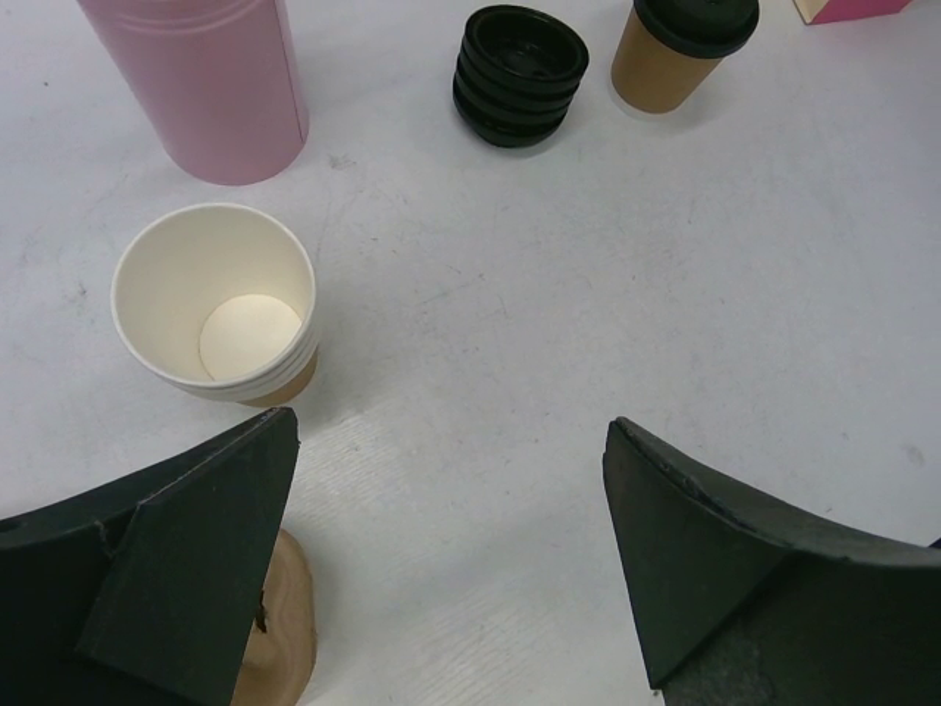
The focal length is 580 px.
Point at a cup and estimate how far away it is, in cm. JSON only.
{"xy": [213, 287], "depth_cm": 32.1}
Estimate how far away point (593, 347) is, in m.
0.414
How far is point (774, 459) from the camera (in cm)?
41.1
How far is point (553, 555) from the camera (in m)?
0.373
